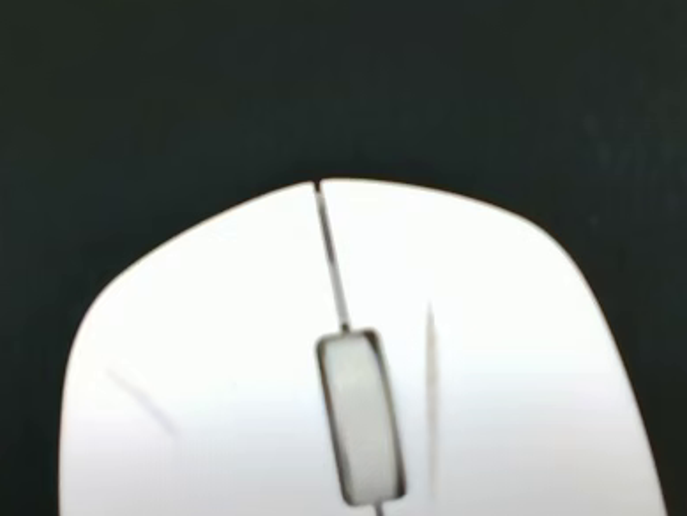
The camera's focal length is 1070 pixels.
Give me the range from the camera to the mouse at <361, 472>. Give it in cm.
About 9.4 cm from the camera.
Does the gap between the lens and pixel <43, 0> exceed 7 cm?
yes
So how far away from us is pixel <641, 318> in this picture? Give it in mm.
Around 115 mm.
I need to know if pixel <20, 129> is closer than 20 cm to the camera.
yes
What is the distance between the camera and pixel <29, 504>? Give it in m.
I'd say 0.107 m.
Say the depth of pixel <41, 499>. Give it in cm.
10.7 cm or so.
